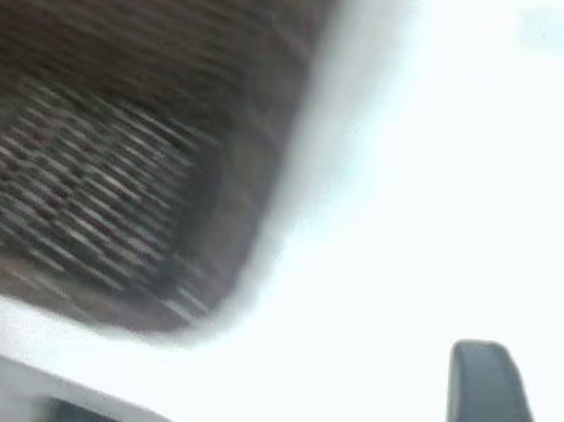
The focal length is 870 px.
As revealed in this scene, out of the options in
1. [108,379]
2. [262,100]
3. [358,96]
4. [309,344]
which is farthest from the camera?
[108,379]

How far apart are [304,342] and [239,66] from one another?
0.125 meters

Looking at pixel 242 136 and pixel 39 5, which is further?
pixel 39 5

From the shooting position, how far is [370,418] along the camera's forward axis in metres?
0.382

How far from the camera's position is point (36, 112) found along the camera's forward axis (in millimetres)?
327

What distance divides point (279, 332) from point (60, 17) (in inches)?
6.18

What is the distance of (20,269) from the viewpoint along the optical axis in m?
0.275

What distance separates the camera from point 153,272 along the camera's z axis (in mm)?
272

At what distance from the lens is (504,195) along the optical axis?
32.2cm

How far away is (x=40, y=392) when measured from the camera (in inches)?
32.60

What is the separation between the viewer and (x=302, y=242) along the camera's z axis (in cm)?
35.5

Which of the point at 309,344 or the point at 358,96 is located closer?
the point at 358,96

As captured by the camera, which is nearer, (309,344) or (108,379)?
(309,344)

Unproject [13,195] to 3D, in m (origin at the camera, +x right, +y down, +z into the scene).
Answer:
(-0.089, -0.005, 0.293)

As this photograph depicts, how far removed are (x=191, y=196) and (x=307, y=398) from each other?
132 millimetres

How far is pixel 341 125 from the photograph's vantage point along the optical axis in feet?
1.079

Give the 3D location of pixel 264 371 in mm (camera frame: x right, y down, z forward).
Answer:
(-8, 71, 387)

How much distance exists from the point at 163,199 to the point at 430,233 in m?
0.107

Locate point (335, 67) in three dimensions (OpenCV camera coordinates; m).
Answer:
(0.020, -0.053, 0.320)

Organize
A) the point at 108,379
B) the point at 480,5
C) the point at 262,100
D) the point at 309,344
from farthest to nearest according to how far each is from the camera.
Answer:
the point at 108,379, the point at 309,344, the point at 480,5, the point at 262,100

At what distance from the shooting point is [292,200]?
34.8 cm

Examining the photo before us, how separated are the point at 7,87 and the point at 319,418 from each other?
0.192 m

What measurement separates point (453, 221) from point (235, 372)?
125 millimetres
